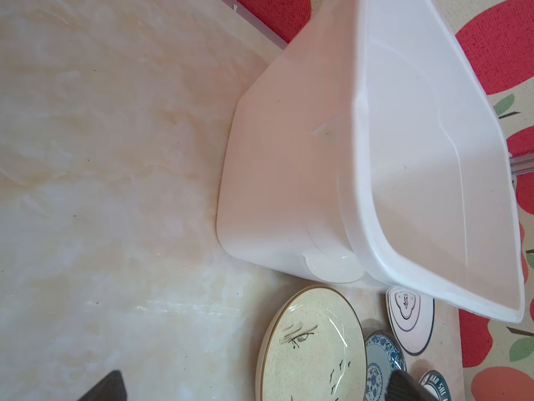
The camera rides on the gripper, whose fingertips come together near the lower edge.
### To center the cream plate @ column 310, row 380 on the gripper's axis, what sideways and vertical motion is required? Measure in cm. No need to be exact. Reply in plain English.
The gripper should go 6 centimetres right and 21 centimetres down.

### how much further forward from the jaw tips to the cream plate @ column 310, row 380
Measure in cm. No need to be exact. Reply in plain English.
15 centimetres or so.

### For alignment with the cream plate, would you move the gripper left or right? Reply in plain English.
Easy: right.

